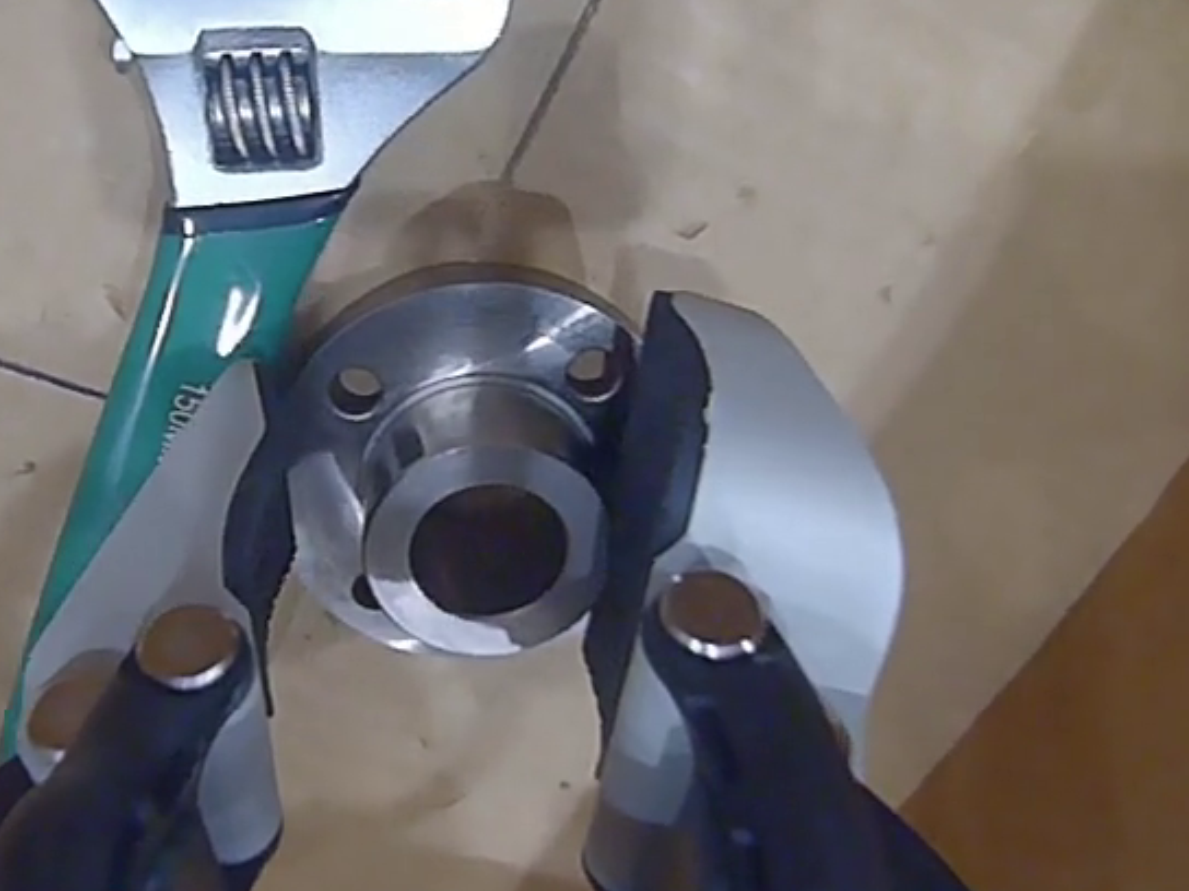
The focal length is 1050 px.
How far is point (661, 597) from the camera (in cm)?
8.9
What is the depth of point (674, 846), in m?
0.08
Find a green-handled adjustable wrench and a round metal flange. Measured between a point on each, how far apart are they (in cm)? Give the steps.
Green-handled adjustable wrench: pixel (276, 73), depth ≈ 11.2 cm
Round metal flange: pixel (451, 450), depth ≈ 10.9 cm
Difference across the image ≈ 4.5 cm
Depth difference = 11.2 − 10.9 = 0.3 cm
Distance = √(difference across the image² + depth difference²) = √(4.5² + 0.3²) = 4.5 cm
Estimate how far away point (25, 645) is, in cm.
15.0
